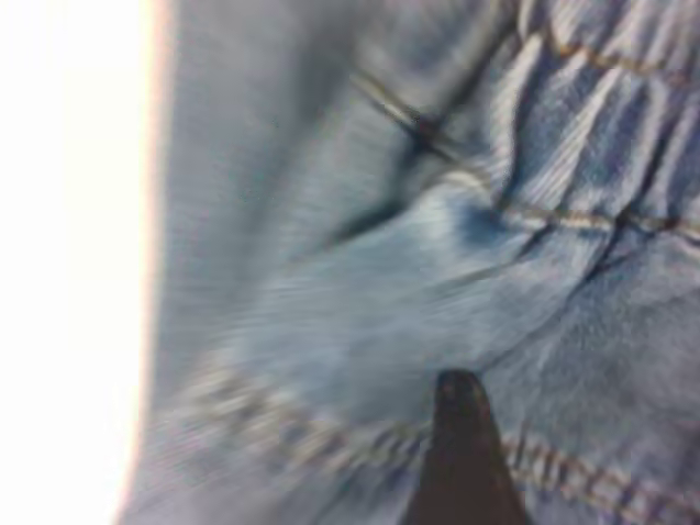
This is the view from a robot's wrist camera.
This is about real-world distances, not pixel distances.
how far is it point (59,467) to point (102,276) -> 5.9cm
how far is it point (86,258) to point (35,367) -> 3.5cm
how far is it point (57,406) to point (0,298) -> 3.4cm
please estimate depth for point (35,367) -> 19.0cm
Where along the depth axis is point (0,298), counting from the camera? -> 18.7cm
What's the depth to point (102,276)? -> 18.4cm
